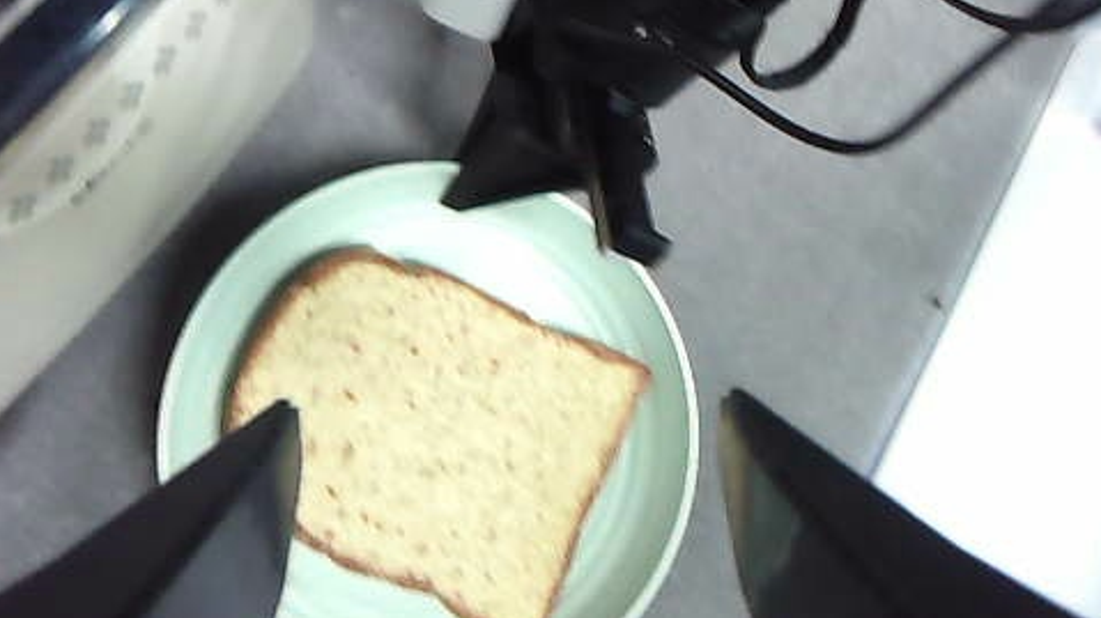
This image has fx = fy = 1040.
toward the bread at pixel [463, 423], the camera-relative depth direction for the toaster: farther
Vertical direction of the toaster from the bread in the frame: up
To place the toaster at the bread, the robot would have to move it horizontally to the right in the image.
